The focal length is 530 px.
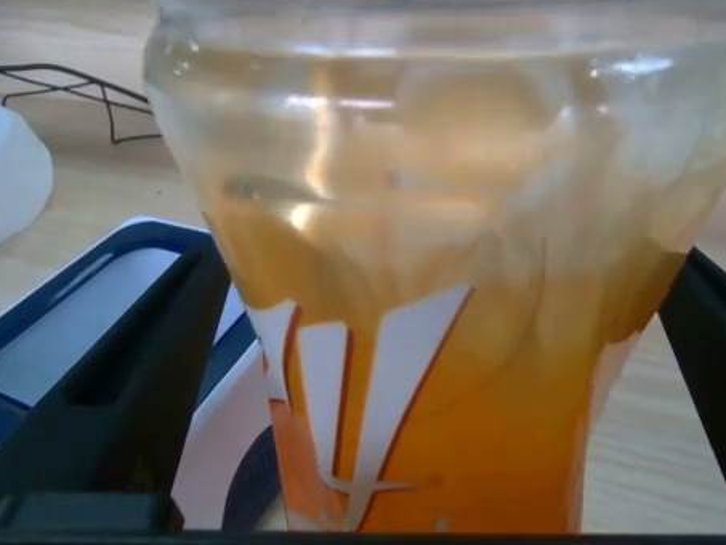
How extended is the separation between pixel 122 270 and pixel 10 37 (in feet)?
1.892

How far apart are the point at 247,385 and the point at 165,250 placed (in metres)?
0.075

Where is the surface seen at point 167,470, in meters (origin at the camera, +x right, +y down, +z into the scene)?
(-0.032, 0.033, 0.089)

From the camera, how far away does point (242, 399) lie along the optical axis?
14.9 cm

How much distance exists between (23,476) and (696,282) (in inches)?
4.50

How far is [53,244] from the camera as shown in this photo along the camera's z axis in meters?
0.347

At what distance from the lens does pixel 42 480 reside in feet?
0.220

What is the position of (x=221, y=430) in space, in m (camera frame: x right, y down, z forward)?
(-0.038, 0.042, 0.144)

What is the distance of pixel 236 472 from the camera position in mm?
153

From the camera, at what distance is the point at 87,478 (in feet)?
0.221

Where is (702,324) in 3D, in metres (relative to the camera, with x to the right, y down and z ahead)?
(0.064, 0.010, 0.094)

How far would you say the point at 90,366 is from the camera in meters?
0.085

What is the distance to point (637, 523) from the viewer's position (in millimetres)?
174

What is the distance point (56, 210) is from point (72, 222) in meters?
0.025

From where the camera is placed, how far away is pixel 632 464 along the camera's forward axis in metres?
0.194

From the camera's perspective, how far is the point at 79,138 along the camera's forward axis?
1.655 feet

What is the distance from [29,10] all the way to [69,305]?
555 mm
